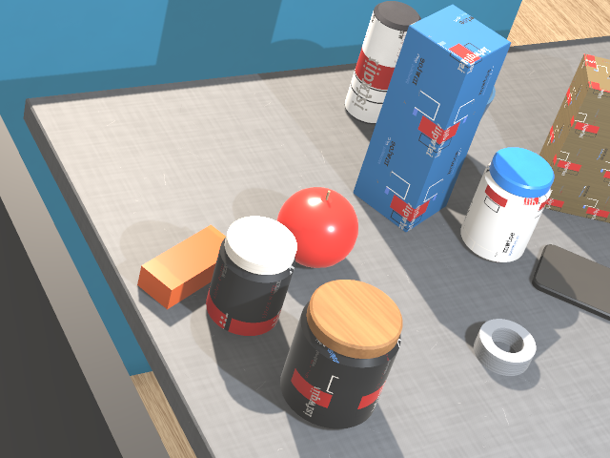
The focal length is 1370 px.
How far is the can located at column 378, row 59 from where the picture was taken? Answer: 1.46 metres
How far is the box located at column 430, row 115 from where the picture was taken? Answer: 1.31 metres
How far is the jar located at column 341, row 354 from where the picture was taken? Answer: 1.12 metres
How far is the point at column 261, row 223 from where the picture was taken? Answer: 1.21 metres
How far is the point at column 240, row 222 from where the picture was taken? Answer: 1.21 metres
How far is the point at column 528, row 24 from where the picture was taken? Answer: 3.31 metres
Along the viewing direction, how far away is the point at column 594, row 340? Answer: 1.34 metres
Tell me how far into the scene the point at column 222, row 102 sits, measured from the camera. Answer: 1.49 metres
